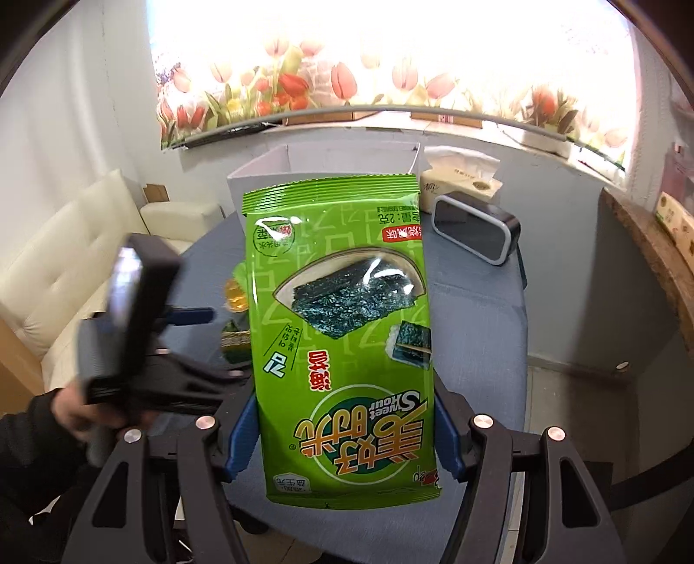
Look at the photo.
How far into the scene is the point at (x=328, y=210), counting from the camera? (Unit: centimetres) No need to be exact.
Estimated at 10 cm.
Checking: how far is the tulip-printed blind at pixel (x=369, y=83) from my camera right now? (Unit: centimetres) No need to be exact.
About 45 cm.
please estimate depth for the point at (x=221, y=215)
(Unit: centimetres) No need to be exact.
Its depth is about 95 cm.
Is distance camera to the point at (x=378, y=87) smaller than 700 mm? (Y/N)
Y
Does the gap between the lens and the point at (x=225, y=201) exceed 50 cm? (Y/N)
Y
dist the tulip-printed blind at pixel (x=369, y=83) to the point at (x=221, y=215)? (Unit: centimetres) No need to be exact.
It's about 76 cm.
